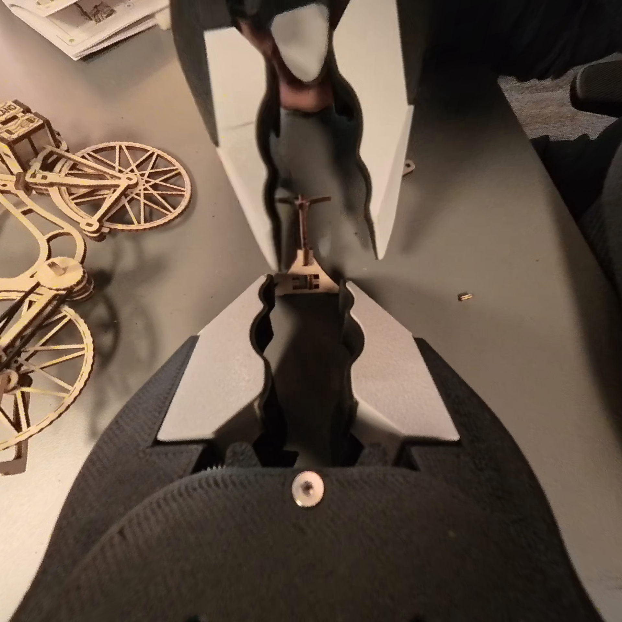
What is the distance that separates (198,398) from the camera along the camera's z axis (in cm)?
7.2

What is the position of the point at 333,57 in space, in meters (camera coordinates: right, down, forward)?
(0.009, -0.100, 0.104)

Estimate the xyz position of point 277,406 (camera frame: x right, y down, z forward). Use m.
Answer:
(-0.017, 0.049, 0.132)

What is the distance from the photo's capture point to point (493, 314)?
154mm

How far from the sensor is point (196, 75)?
0.11 meters

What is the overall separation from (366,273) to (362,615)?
14.0 centimetres

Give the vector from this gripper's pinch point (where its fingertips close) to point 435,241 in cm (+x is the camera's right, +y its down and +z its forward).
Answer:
(7.9, -2.9, 1.4)

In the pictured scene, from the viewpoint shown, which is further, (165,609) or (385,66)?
(385,66)

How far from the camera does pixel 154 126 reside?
0.597 ft

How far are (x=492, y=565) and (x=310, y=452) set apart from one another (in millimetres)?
97

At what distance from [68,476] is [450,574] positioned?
0.16 meters

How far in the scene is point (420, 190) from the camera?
17.7 cm

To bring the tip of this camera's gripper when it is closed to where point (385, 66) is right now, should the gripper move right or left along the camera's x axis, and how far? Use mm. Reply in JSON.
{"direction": "right", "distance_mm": 29}

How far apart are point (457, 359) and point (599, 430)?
79 mm

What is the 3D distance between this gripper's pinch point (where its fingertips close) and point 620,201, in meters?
0.19

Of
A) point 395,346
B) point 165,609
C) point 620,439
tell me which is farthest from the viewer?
point 620,439

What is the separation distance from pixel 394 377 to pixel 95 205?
0.20m

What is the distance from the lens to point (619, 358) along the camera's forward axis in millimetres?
148

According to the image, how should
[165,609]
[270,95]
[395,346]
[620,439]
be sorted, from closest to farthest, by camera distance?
1. [165,609]
2. [395,346]
3. [270,95]
4. [620,439]

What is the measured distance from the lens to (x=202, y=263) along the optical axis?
15.5cm

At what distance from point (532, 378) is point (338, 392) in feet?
0.35

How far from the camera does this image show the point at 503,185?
0.591 feet

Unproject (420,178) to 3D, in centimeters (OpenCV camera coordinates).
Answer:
(7.5, -9.1, 17.9)

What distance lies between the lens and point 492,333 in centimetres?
15.0

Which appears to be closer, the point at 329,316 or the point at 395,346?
the point at 395,346

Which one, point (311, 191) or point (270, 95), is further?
point (311, 191)

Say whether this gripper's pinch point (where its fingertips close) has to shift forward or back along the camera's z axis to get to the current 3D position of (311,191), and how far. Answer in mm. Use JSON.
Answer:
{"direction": "forward", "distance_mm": 21}
